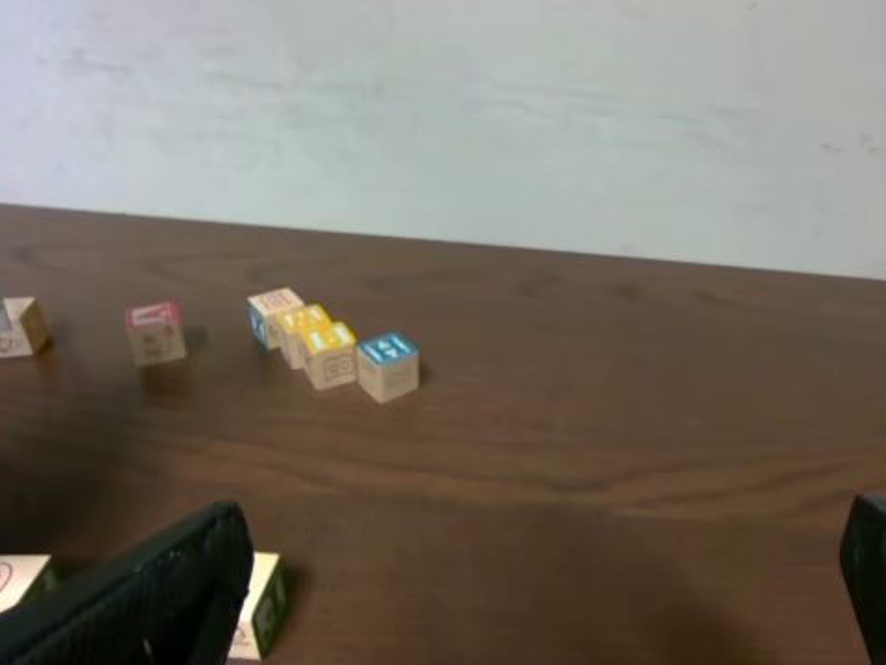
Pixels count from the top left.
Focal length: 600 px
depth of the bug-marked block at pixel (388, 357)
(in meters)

Around 0.377 m.

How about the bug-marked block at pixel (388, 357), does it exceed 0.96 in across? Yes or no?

yes

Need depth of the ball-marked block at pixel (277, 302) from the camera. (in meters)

About 0.422 m from the camera.

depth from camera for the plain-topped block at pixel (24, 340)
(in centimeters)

Roughly 38.6 cm from the viewpoint.

